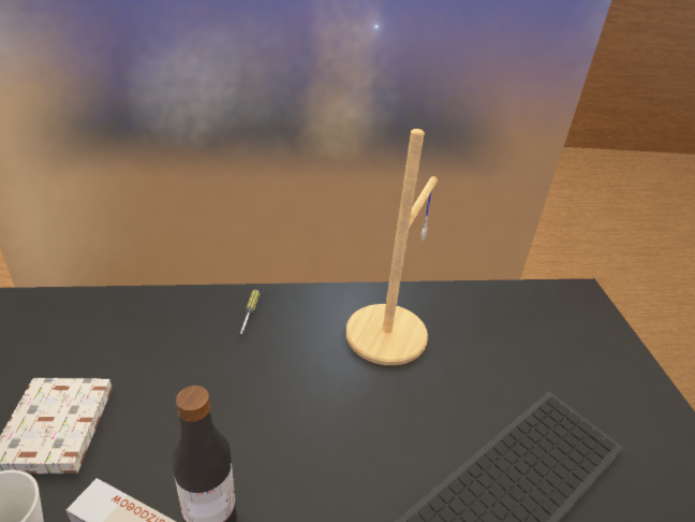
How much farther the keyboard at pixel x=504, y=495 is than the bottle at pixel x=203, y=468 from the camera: 5.5 inches.
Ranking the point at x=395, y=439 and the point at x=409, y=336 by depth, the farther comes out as the point at x=409, y=336.
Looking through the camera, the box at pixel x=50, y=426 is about 28.8 inches away.
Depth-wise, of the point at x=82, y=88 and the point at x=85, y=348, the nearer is the point at x=85, y=348.
